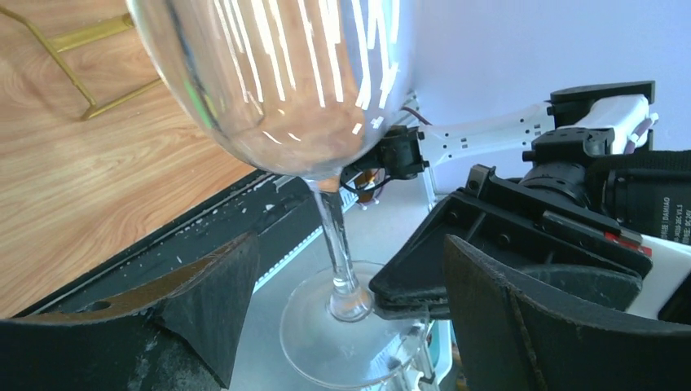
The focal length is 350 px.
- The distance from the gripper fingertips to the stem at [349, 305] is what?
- 28 mm
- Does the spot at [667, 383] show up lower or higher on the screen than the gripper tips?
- lower
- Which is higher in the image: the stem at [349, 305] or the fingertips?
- the fingertips
